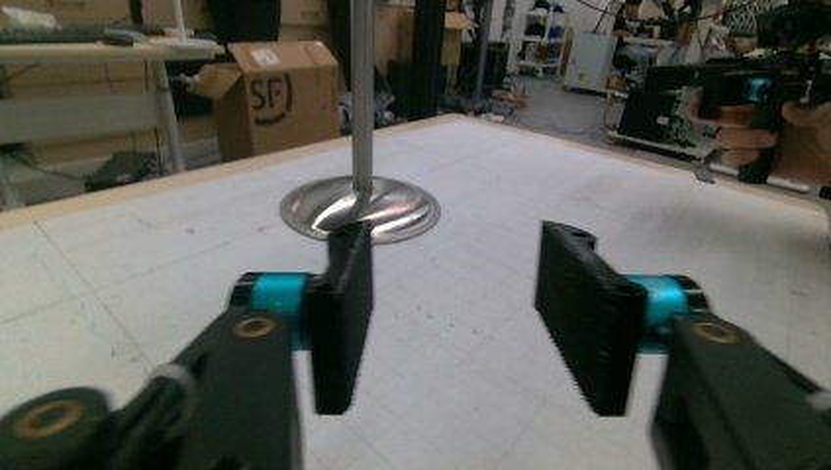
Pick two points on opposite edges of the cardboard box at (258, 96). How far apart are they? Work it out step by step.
Physical size ≈ 58.5 cm
Edge pixels: (214, 106), (338, 79)
Size in the image = √((338 − 214)² + (106 − 79)²) = 127 px
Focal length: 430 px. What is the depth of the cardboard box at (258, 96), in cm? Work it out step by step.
Depth = focal length × physical size / size in the image = 430 × 58.5 / 127 = 198.1 cm
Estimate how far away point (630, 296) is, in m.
0.070
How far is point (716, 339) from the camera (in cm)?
6.4
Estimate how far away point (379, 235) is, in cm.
35.4
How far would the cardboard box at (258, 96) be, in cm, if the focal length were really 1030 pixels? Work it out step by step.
Depth = focal length × physical size / size in the image = 1030 × 58.5 / 127 = 474.4 cm
